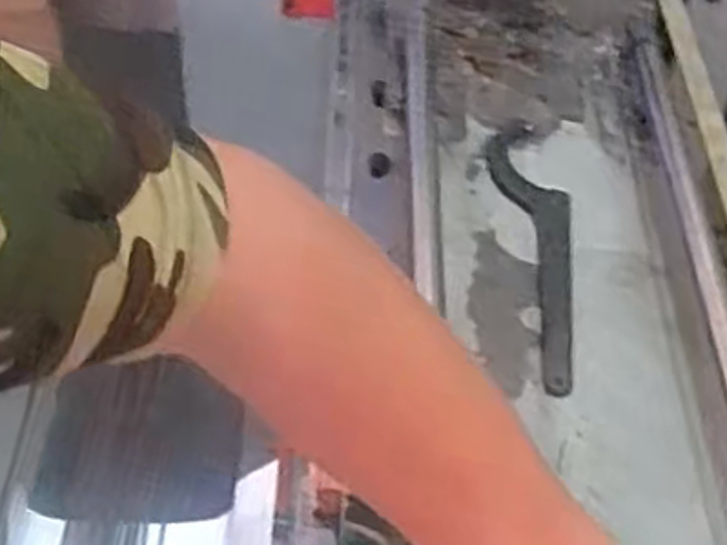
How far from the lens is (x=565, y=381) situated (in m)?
0.884

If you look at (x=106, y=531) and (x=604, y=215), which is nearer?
(x=106, y=531)

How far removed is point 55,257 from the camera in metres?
0.335

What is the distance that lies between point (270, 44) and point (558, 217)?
48.3cm

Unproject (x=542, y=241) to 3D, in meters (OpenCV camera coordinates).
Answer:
(0.160, -0.028, 1.009)

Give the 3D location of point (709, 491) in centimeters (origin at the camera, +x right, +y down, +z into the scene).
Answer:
(25.2, 15.9, 82.5)

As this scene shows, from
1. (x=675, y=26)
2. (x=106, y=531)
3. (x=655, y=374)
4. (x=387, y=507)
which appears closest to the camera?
(x=387, y=507)

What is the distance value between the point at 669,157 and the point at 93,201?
862mm

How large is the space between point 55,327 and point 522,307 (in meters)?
0.650

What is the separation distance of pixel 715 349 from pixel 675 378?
52 mm

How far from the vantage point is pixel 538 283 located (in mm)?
975

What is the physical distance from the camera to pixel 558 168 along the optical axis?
3.531ft

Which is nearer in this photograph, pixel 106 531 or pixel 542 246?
pixel 106 531

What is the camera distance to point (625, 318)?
944 millimetres

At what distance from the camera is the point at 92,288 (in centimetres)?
34.2

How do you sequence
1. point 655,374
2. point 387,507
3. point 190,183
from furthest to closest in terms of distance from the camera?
point 655,374, point 387,507, point 190,183

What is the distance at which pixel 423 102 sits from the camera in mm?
1145

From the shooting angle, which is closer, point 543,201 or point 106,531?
point 106,531

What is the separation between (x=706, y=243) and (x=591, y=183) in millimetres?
119

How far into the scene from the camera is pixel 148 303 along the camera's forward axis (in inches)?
14.09

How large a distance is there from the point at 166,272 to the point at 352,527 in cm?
52.2

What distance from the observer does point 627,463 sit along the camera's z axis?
33.10 inches

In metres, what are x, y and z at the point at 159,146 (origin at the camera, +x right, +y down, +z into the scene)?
(-0.065, -0.040, 0.358)
